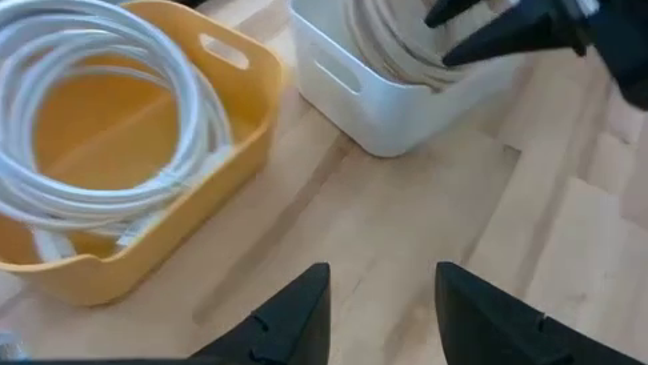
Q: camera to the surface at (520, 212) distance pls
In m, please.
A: Around 0.332 m.
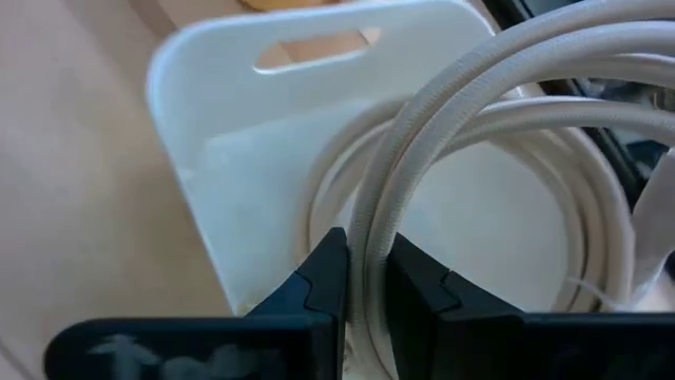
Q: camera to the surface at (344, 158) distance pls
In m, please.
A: Around 0.147 m.
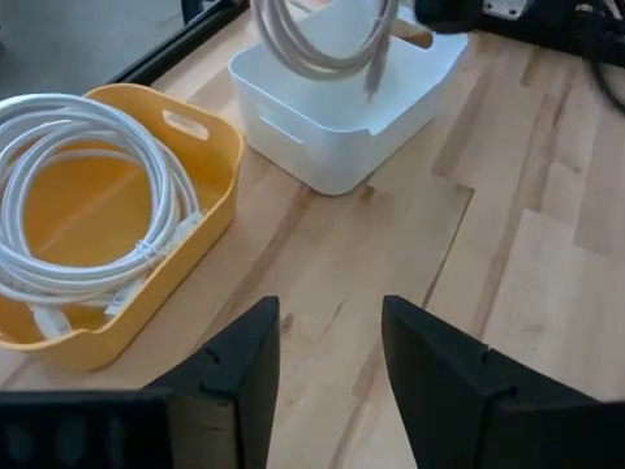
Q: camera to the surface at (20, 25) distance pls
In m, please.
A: Around 2.151 m.
